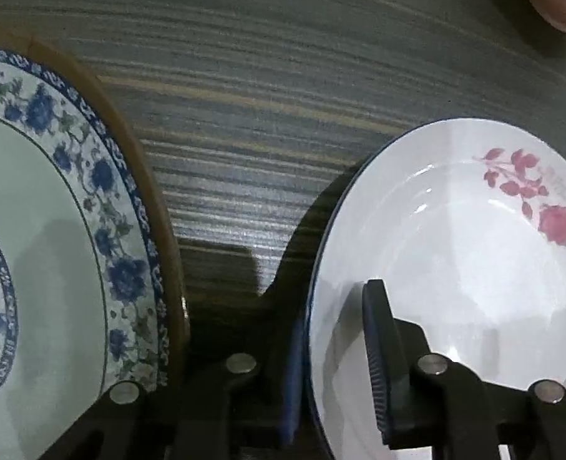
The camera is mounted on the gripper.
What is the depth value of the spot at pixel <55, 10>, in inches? around 5.2 in
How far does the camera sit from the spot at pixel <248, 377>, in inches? around 3.0 in
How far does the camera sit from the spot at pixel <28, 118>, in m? around 0.114 m
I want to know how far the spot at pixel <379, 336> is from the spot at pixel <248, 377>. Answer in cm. around 3.3 cm
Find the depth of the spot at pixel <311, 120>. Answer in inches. around 6.0 in
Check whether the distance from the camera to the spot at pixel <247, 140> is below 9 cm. no
